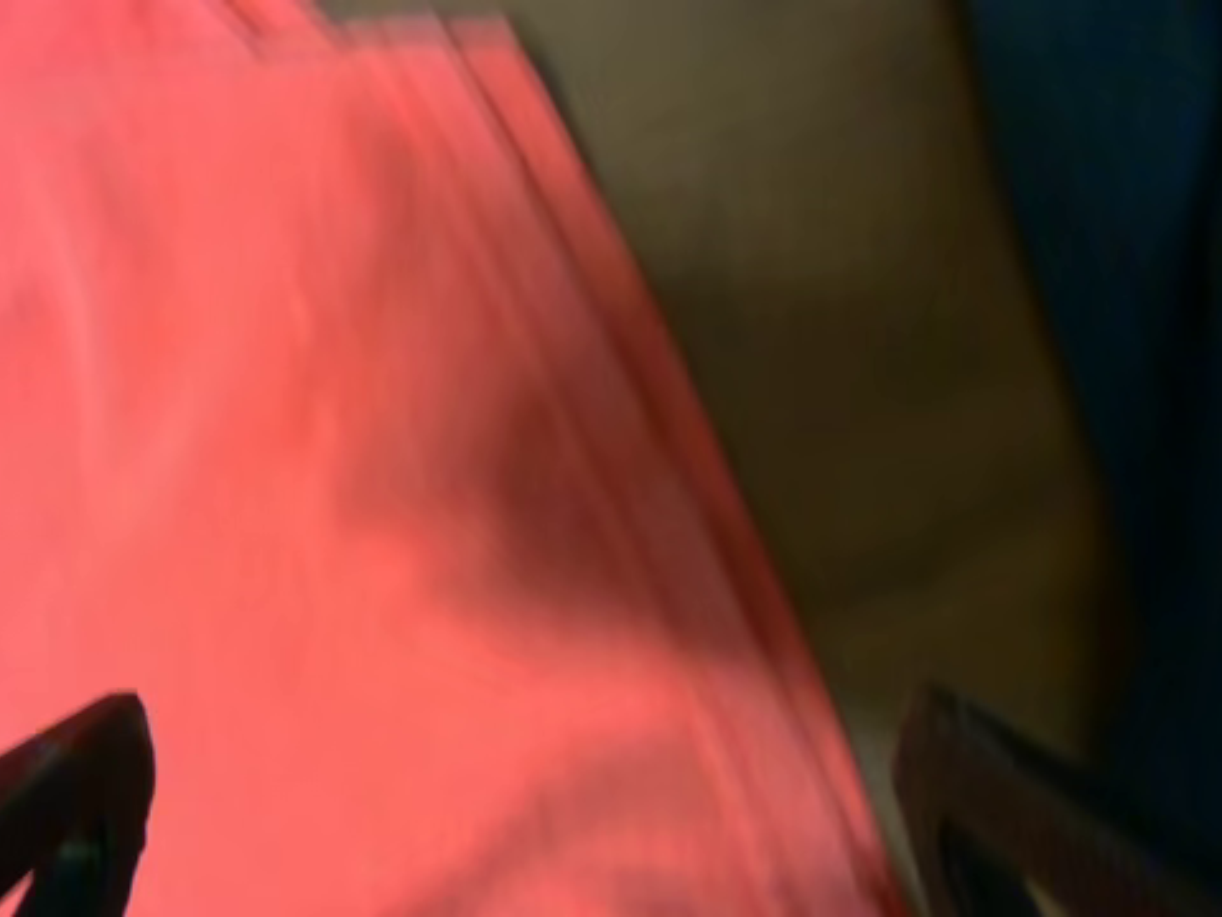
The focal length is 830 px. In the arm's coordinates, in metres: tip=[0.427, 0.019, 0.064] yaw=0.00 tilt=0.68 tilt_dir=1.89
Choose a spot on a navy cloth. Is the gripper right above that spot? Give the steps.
Navy cloth: at (1162, 100)
Going straight down, the gripper lands at: (606, 706)
Offset right in the image ≈ 0.105 m
Offset up in the image ≈ 0.110 m
Image right, in the arm's axes = (cos(yaw), sin(yaw)) = (cos(0.00), sin(0.00)) = (1.000, 0.000)
Image up, in the arm's axes = (-sin(yaw), cos(yaw)) = (0.000, 1.000)
Move = offset right × image right + offset up × image up = 0.105 × (1.000, 0.000) + 0.110 × (0.000, 1.000) = (0.105, 0.110) m
Target = tip + move = (0.427, 0.019) + (0.105, 0.110) = (0.532, 0.129) m
Length of the move = √(0.105² + 0.110²) = 0.152 m
Lined up (within 0.02 m)? 0.152 ≥ 0.02, so no
